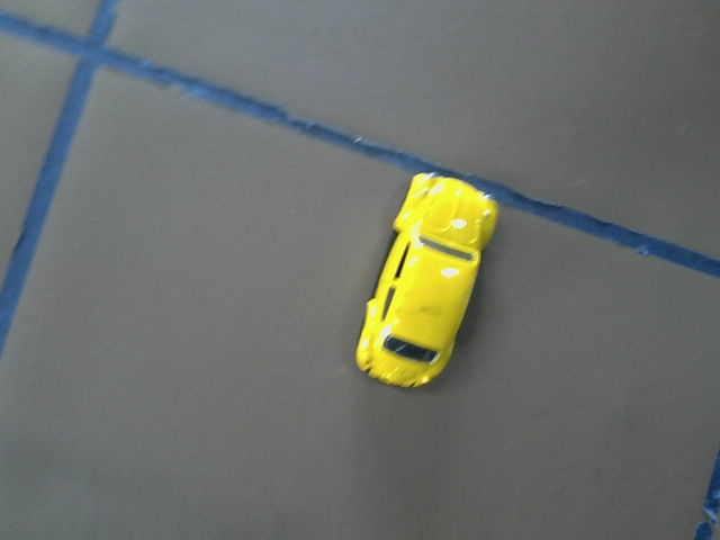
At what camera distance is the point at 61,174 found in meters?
0.256

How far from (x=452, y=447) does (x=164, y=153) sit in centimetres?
21.2

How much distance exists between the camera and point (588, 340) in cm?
28.7

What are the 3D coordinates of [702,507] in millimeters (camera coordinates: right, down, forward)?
(194, 133, 294)

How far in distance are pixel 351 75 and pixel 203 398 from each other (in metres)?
0.182

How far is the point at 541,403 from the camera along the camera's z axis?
28.3 centimetres

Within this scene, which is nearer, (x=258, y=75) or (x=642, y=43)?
(x=258, y=75)

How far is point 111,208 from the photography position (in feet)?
0.848

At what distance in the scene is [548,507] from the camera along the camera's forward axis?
283mm

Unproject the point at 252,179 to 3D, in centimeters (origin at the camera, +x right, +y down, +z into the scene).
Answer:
(-5.5, -4.8, 26.7)

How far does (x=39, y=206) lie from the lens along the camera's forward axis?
0.254m

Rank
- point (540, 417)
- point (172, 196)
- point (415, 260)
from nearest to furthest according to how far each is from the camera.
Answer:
1. point (415, 260)
2. point (172, 196)
3. point (540, 417)

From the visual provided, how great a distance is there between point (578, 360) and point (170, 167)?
238 mm

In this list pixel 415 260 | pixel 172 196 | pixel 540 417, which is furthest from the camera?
pixel 540 417

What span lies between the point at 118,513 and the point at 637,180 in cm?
32.4

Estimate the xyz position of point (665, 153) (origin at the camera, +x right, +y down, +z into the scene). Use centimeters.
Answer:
(17.1, -6.7, 29.3)

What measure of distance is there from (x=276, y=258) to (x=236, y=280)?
0.90 inches

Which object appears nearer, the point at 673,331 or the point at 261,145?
the point at 261,145

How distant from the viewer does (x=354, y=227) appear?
273 millimetres

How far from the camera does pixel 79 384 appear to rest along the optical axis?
256 millimetres

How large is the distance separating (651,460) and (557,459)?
2.19 inches

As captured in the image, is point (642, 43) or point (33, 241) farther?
point (642, 43)

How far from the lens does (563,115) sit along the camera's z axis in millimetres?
286
